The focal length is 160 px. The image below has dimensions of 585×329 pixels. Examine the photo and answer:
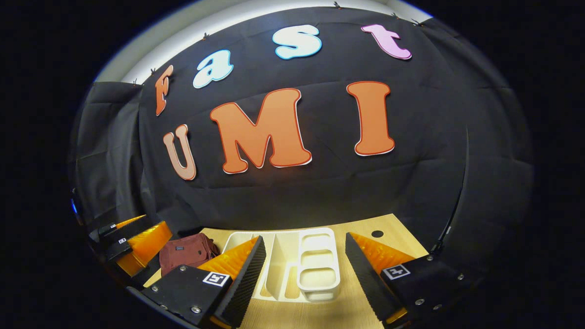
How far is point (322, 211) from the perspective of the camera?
2.051 ft

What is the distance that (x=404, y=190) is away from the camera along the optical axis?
55.3cm

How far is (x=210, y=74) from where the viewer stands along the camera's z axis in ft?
1.609

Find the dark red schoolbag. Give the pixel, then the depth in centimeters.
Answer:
(186, 253), 43.9 centimeters

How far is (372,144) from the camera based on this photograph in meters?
0.497

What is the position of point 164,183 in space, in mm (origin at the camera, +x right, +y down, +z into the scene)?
(-763, 116, 697)

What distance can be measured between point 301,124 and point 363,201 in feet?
1.388

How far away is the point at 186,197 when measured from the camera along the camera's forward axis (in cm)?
70.5

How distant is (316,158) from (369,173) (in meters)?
0.213

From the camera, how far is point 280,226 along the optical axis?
0.682 meters

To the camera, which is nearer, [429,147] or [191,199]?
[429,147]

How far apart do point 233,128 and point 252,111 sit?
9.9 centimetres

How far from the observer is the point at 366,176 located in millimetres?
542

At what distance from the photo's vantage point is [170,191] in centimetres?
70.9

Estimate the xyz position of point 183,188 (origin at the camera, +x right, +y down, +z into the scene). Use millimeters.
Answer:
(-582, 136, 683)

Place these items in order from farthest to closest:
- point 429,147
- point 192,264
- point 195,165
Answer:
point 195,165, point 429,147, point 192,264

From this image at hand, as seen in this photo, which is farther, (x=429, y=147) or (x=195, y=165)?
(x=195, y=165)

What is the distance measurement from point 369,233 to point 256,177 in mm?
551

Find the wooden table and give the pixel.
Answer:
(326, 319)
